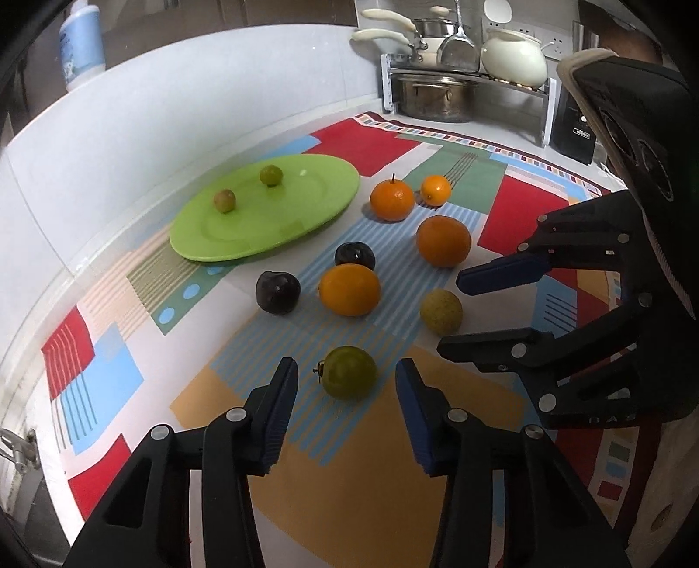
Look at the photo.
Width-wise, the green citrus comes in at 2.8 cm.
The distance between the lens and the green plate is 25.4 cm.
The distance from the camera to the yellow speckled fruit is 14.1 cm.
